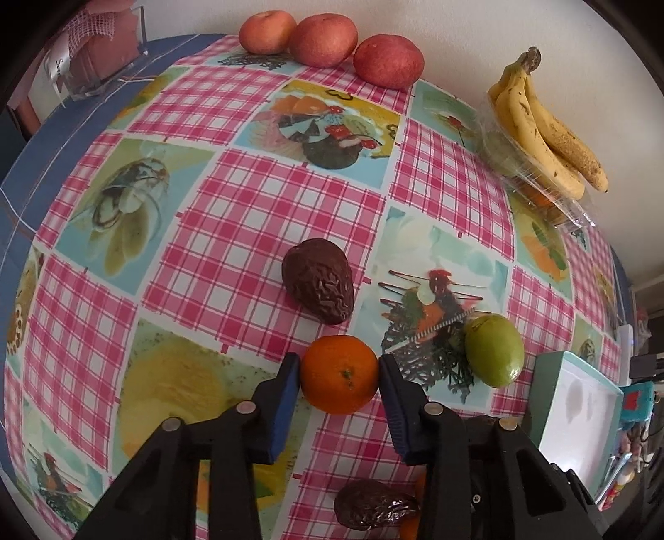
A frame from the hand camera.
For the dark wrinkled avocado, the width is 3.3cm.
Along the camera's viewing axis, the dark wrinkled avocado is 11.6cm out.
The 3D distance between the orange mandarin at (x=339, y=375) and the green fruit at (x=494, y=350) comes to 9.1cm.
